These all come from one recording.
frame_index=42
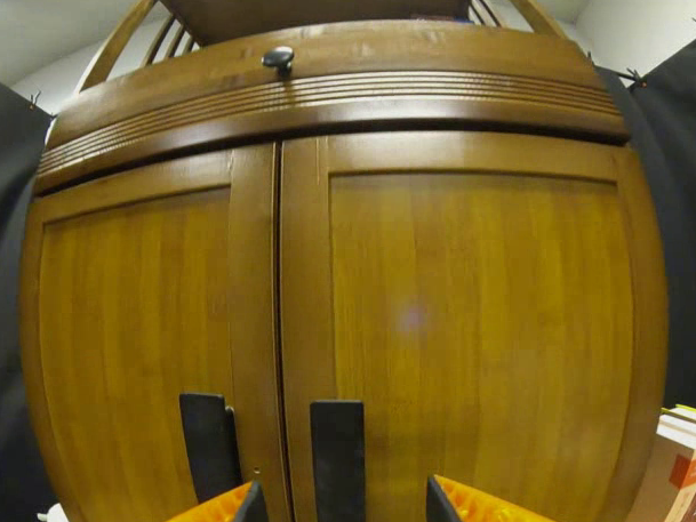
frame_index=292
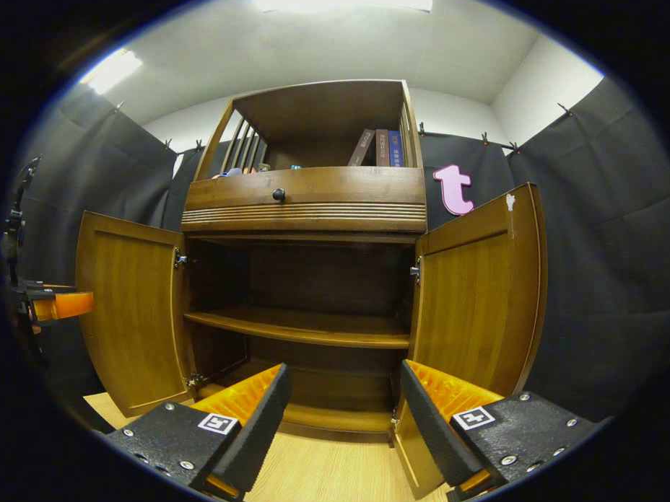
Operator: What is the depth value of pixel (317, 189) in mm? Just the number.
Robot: 442
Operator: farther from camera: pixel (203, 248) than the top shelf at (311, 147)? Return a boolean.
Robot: False
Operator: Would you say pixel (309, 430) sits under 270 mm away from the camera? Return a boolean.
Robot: False
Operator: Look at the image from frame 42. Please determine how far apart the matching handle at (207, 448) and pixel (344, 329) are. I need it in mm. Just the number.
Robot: 125
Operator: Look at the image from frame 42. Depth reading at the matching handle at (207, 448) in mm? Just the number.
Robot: 187
